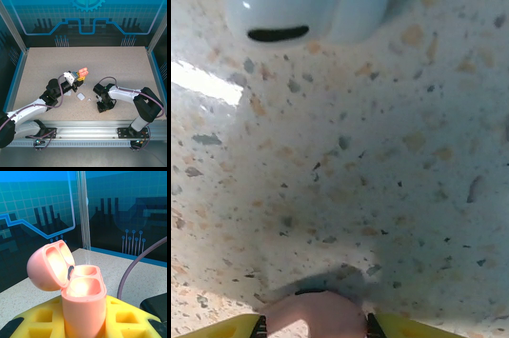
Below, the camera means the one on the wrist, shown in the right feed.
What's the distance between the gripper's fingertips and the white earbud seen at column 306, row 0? approximately 0.075 meters
